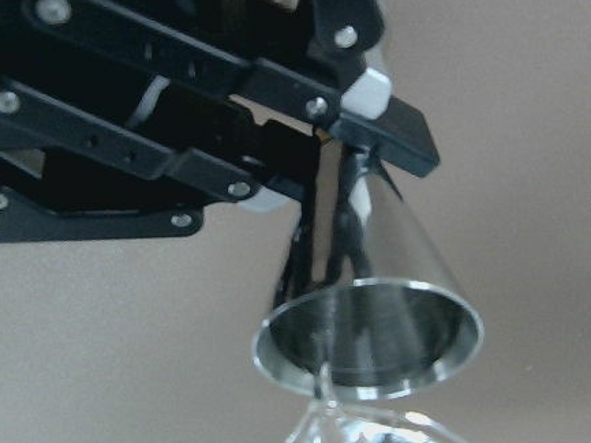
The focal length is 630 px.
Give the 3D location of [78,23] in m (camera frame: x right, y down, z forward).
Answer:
(-0.038, -0.035, 0.110)

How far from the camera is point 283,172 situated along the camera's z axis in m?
0.16

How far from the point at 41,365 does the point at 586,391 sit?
1.221ft

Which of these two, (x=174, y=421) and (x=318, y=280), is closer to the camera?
(x=318, y=280)

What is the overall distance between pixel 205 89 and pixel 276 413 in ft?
1.20

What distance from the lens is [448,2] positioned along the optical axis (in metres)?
0.30

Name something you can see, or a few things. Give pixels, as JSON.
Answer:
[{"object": "jigger", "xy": [371, 284]}]

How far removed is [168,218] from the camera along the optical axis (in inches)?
6.21

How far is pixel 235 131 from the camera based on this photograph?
154 millimetres

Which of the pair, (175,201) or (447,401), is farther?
(447,401)

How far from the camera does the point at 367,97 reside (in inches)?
5.50

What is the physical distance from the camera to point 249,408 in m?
0.45

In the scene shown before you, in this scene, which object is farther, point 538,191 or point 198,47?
point 538,191

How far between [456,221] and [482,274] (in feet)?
0.14

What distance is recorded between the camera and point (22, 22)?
0.11 m

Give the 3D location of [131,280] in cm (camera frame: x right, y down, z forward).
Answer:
(-10.1, 3.6, 39.5)

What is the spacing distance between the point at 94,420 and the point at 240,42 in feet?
1.34

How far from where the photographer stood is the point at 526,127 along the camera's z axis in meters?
0.33
